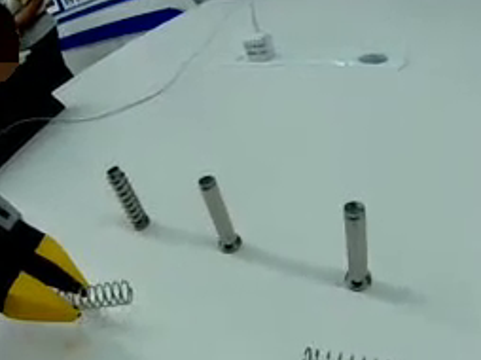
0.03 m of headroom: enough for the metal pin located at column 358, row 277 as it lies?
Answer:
No
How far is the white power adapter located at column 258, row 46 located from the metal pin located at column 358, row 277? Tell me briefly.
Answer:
Just about 0.417 m.
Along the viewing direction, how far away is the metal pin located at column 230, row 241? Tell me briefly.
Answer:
Roughly 0.276 m.
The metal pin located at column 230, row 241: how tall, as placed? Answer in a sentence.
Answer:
It's 0.056 m tall.
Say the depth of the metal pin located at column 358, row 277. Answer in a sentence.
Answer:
It's roughly 0.216 m from the lens.
